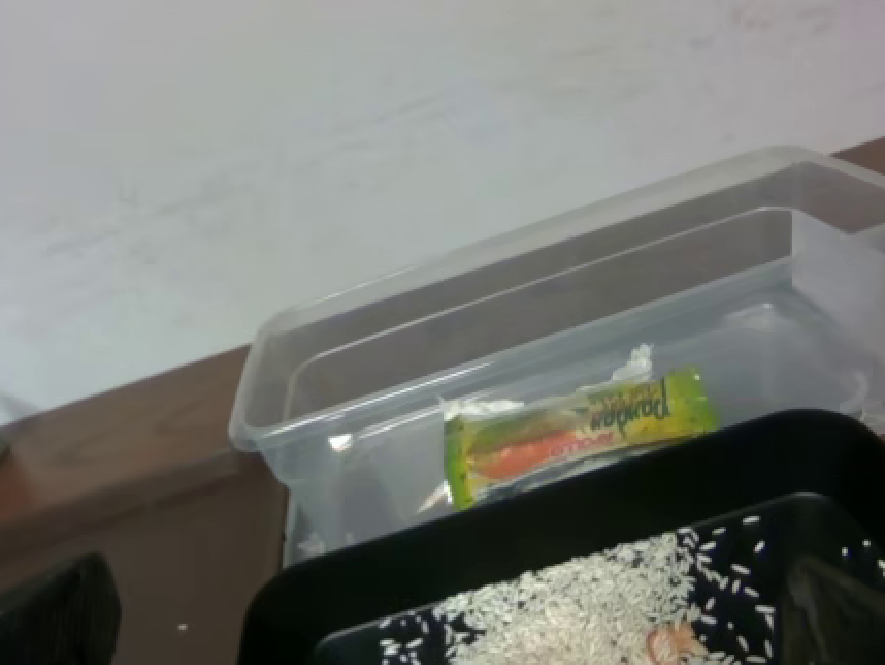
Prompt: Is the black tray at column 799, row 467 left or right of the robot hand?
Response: right

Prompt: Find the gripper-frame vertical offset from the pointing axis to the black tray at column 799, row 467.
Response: down: 3.7 inches

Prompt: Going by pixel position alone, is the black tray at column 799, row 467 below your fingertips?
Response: no

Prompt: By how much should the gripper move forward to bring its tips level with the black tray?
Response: 7.2 inches

